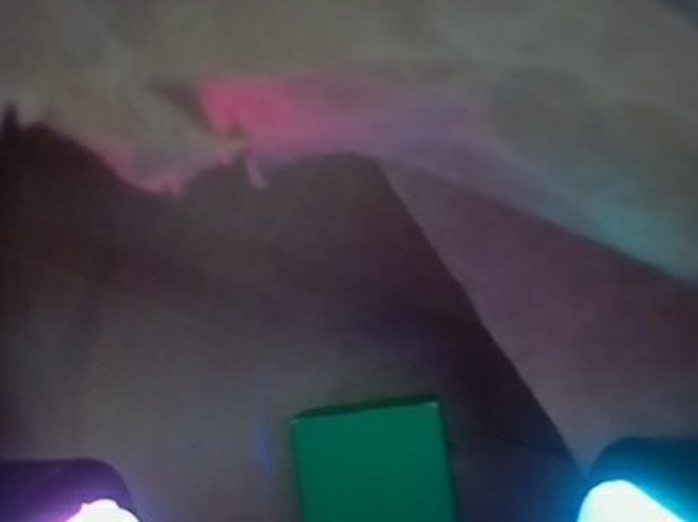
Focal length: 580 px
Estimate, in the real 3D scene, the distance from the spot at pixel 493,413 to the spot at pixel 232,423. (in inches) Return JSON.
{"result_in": 2.0}

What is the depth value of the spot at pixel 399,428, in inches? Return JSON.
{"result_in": 3.9}

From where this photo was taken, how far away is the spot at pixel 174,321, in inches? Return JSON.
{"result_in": 4.5}

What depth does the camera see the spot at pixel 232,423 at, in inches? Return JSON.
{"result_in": 4.4}

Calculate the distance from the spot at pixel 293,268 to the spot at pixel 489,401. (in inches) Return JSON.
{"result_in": 1.8}

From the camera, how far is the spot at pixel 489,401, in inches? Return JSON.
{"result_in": 4.4}

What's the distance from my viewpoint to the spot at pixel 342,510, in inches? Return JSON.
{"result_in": 3.8}

